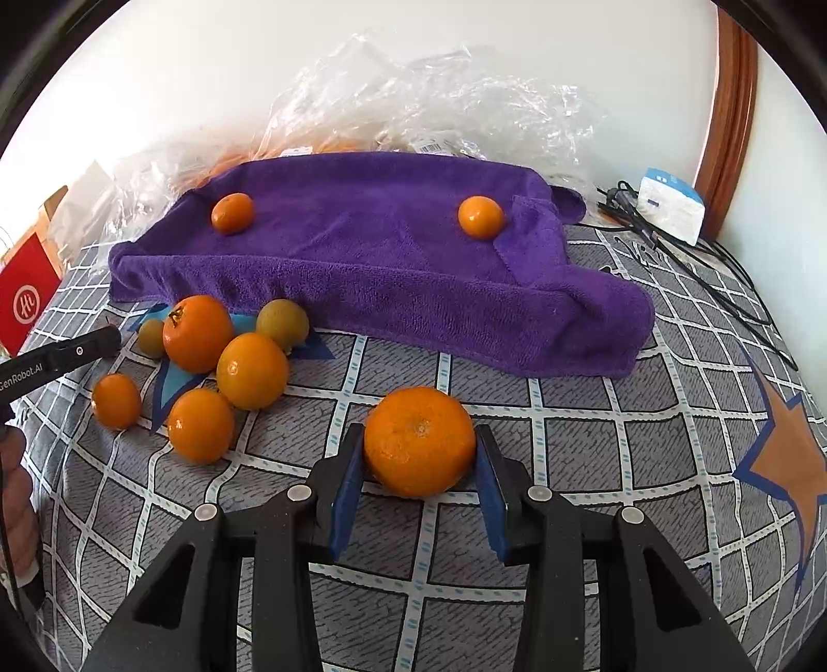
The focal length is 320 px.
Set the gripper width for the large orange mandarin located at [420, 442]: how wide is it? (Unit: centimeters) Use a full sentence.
The width across the large orange mandarin located at [420, 442] works out to 3.7 centimeters.

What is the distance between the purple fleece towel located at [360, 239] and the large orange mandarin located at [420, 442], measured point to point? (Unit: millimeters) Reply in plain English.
Straight-line distance, the purple fleece towel located at [360, 239] to the large orange mandarin located at [420, 442]: 165 millimeters.

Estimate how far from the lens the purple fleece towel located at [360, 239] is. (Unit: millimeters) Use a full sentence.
The distance between the lens and the purple fleece towel located at [360, 239] is 215 millimeters.

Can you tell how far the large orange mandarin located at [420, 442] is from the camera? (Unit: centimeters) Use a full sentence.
The camera is separated from the large orange mandarin located at [420, 442] by 9.9 centimeters.

